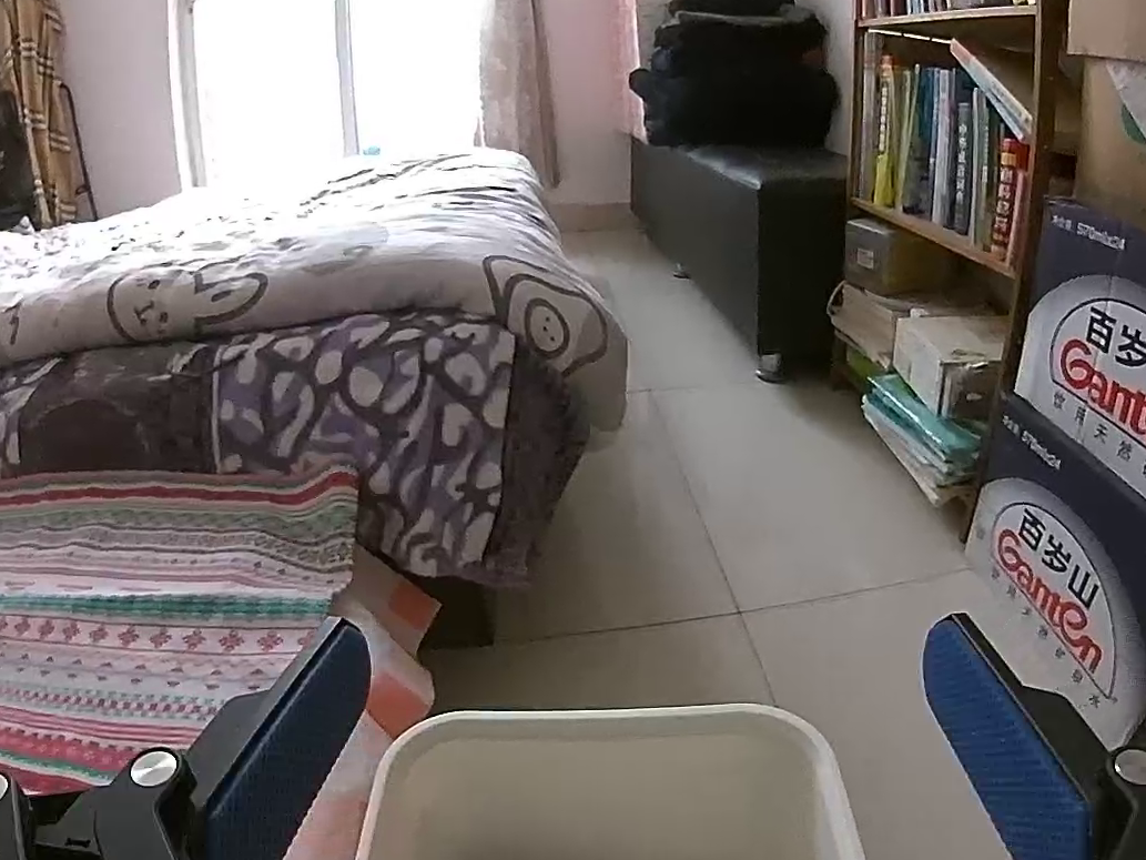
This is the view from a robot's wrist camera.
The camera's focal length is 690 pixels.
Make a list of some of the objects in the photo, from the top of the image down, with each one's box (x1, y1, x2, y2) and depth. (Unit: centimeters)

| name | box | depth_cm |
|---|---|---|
| black leather bench | [631, 138, 848, 381] | 112.3 |
| brown cardboard box | [844, 217, 954, 296] | 101.7 |
| brown cardboard box | [892, 310, 1010, 423] | 80.4 |

